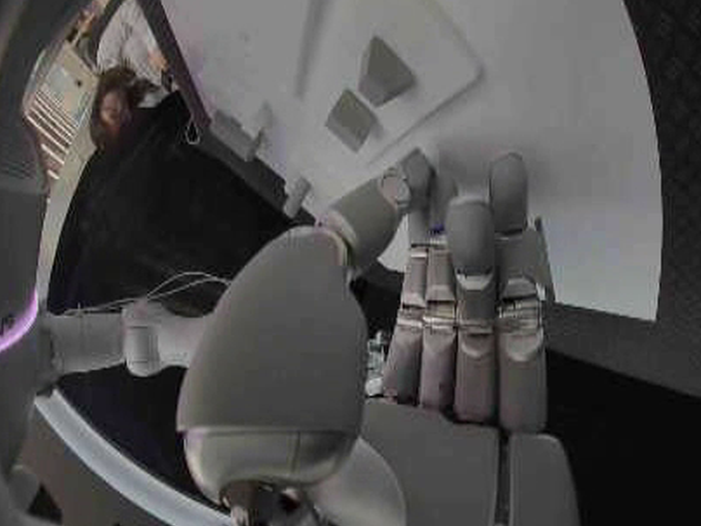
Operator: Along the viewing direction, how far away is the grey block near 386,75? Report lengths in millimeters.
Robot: The depth is 76mm.
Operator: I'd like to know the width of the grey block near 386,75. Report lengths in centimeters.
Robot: 1.8cm
